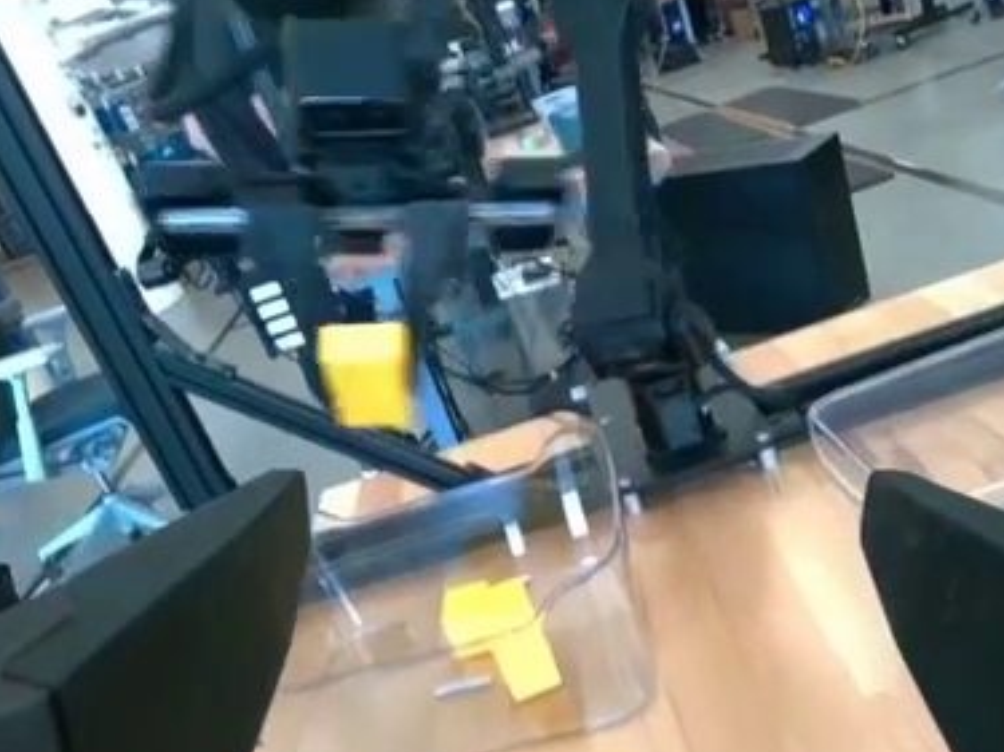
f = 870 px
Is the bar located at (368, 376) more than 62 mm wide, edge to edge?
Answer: No
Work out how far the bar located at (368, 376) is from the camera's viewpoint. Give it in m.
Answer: 0.333 m
